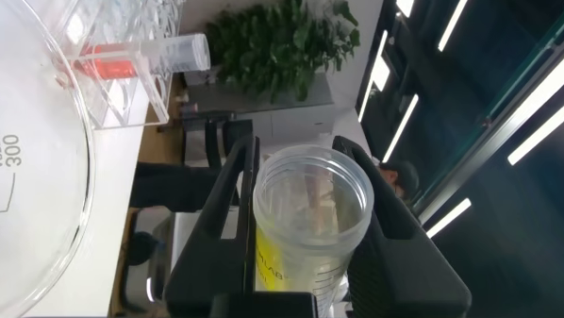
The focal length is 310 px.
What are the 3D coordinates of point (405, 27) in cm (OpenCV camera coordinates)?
(162.4, -173.1, 407.6)

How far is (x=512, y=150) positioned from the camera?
2998 mm

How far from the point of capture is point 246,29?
8.544 ft

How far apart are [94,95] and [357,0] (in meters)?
3.29

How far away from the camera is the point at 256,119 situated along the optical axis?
3422 mm

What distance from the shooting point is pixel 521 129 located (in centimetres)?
284.2

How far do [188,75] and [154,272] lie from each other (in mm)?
2386

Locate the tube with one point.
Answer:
(313, 224)

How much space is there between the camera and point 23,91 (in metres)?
0.21

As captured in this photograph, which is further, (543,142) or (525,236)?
(525,236)

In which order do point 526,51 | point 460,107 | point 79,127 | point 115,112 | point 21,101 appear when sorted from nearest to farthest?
point 21,101 → point 79,127 → point 115,112 → point 526,51 → point 460,107

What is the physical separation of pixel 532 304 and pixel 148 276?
12.472 feet

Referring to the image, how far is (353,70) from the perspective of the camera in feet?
12.69

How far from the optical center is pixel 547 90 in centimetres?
237.9

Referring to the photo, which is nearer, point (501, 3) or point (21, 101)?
point (21, 101)

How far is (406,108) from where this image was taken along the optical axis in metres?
4.54

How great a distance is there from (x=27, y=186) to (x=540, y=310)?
4343 millimetres

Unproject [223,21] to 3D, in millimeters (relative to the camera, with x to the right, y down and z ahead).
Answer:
(-565, -1337, 2950)
